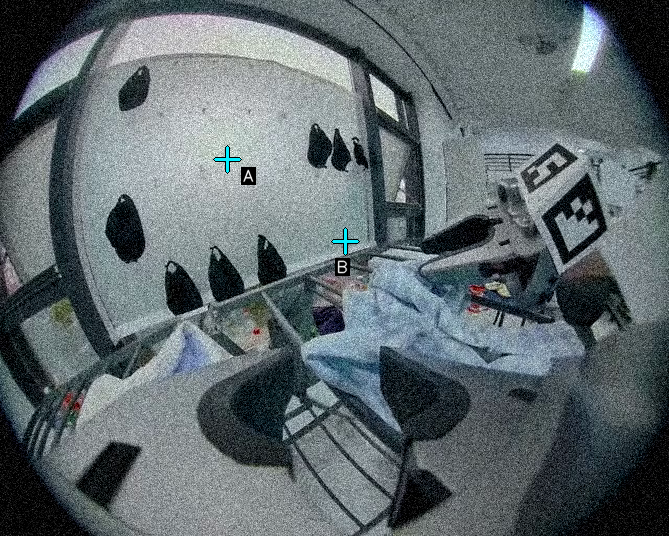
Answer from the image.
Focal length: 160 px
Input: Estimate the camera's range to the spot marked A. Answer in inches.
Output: 20.0 inches
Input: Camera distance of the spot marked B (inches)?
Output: 41.0 inches
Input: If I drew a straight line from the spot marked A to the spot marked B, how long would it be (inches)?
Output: 31.2 inches
